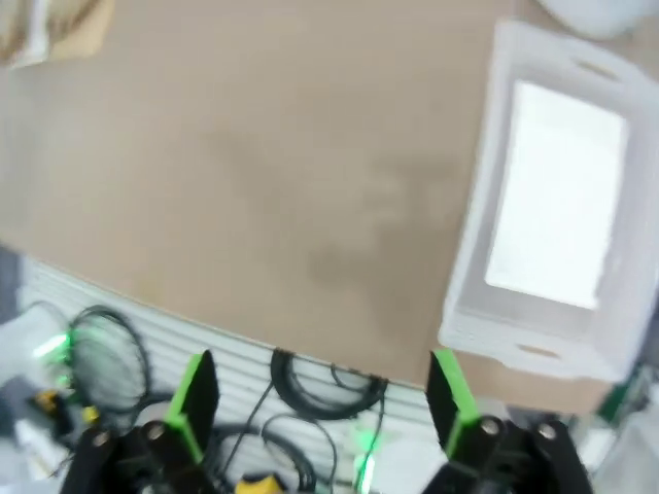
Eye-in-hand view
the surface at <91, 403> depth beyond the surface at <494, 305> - 28.0cm
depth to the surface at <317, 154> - 37.4cm
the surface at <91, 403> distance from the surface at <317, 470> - 49.9cm
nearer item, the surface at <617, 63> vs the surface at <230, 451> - the surface at <617, 63>
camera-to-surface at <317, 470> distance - 61.1cm
